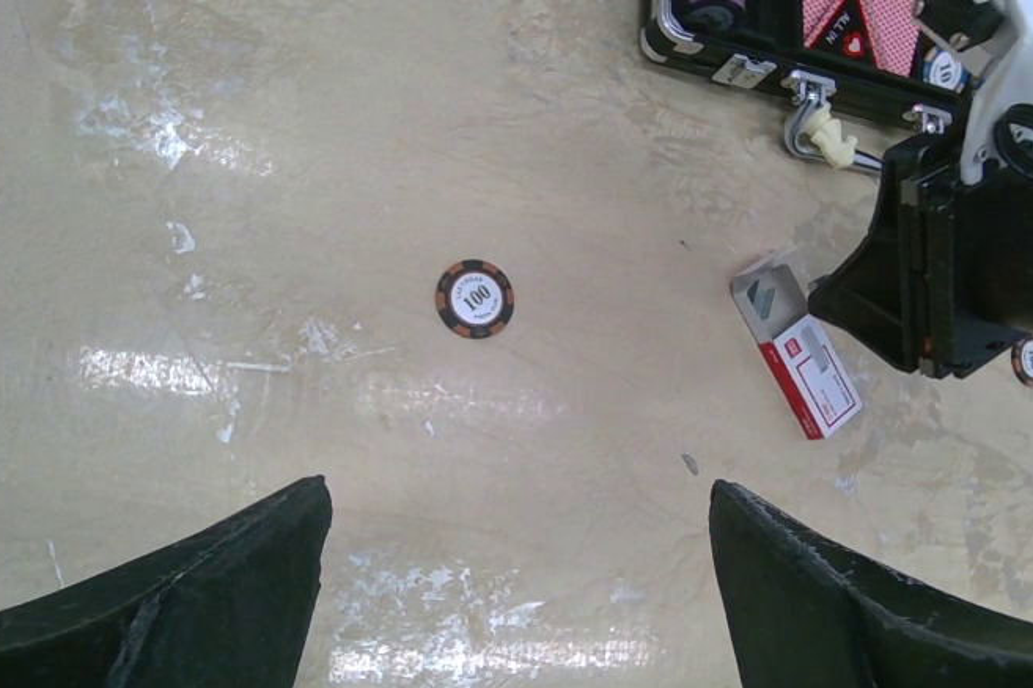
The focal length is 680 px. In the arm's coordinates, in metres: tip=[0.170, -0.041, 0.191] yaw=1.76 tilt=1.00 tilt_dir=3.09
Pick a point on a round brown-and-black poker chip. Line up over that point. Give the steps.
Round brown-and-black poker chip: pixel (474, 291)
Going straight down, the gripper lands at: (399, 475)
Offset right in the image ≈ 0.034 m
Offset up in the image ≈ 0.091 m
Image right, in the arm's axes = (cos(yaw), sin(yaw)) = (cos(1.76), sin(1.76)) = (-0.188, 0.982)
Image up, in the arm's axes = (-sin(yaw), cos(yaw)) = (-0.982, -0.188)
Move = offset right × image right + offset up × image up = 0.034 × (-0.188, 0.982) + 0.091 × (-0.982, -0.188) = (-0.096, 0.016) m
Goal = tip + move = (0.170, -0.041) + (-0.096, 0.016) = (0.074, -0.025) m
Distance to move = √((-0.096)² + 0.016²) = 0.097 m
Lined up before moving (within 0.02 m)? 0.097 ≥ 0.02, so no
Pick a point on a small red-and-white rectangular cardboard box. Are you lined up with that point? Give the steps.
Small red-and-white rectangular cardboard box: pixel (797, 349)
Going straight down, the gripper lands at: (399, 475)
Offset right in the image ≈ 0.224 m
Offset up in the image ≈ 0.073 m
Image right, in the arm's axes = (cos(yaw), sin(yaw)) = (cos(1.76), sin(1.76)) = (-0.188, 0.982)
Image up, in the arm's axes = (-sin(yaw), cos(yaw)) = (-0.982, -0.188)
Move = offset right × image right + offset up × image up = 0.224 × (-0.188, 0.982) + 0.073 × (-0.982, -0.188) = (-0.114, 0.206) m
Goal = tip + move = (0.170, -0.041) + (-0.114, 0.206) = (0.056, 0.165) m
Distance to move = √((-0.114)² + 0.206²) = 0.235 m
Lined up (within 0.02 m)? 0.235 ≥ 0.02, so no
